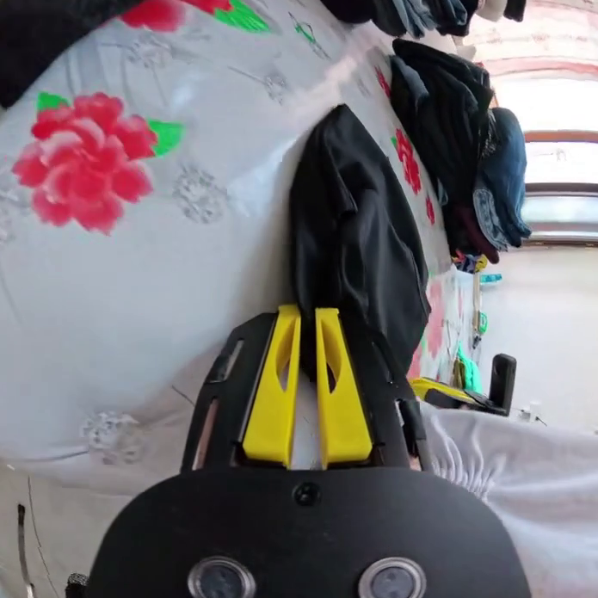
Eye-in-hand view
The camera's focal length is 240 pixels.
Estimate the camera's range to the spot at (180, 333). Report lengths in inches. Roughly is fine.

approx. 6 inches

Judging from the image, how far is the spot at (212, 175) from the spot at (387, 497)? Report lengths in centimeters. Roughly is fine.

approx. 20 centimeters

